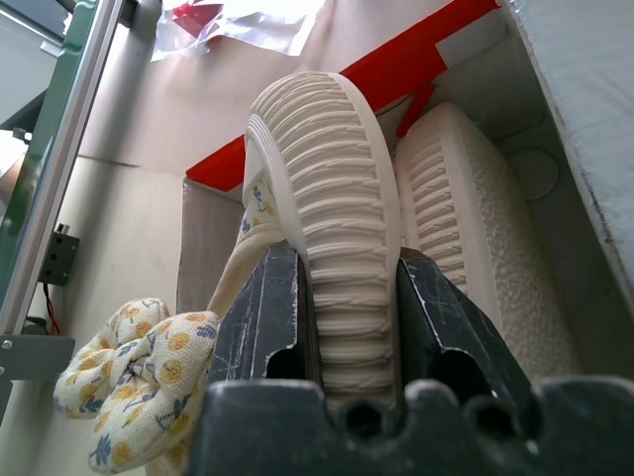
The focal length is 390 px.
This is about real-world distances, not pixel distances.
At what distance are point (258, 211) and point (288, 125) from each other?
0.114ft

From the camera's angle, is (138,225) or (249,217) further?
(138,225)

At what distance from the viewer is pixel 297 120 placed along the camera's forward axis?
0.317 feet

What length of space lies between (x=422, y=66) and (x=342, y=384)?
13.0cm

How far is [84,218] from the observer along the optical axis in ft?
1.500

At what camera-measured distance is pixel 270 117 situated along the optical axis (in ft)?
0.341

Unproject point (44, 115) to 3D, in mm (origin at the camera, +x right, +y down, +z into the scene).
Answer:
(-283, -129, 408)

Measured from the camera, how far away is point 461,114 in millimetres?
152

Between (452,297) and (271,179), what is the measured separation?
0.049 m

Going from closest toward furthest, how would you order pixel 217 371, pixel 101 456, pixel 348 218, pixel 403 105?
pixel 217 371
pixel 348 218
pixel 101 456
pixel 403 105

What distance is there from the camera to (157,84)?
43.6 centimetres

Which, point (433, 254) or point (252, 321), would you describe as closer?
point (252, 321)

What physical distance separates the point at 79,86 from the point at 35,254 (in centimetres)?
18.4

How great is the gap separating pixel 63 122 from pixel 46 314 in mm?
215

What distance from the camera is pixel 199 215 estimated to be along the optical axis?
219 millimetres

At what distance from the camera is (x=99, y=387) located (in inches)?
4.94

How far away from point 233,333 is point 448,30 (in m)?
0.135

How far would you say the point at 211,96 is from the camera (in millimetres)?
355

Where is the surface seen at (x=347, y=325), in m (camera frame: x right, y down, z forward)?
(0.007, 0.017, 0.074)

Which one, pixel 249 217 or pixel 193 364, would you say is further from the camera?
pixel 249 217

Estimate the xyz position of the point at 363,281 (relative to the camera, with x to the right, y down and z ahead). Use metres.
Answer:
(0.010, 0.008, 0.077)

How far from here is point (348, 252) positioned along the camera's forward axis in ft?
0.257

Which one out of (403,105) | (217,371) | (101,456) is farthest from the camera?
(403,105)
